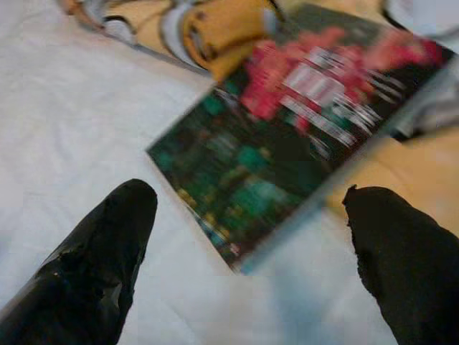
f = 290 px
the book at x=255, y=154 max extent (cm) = 20
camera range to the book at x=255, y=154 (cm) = 21
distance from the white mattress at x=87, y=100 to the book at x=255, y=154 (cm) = 23
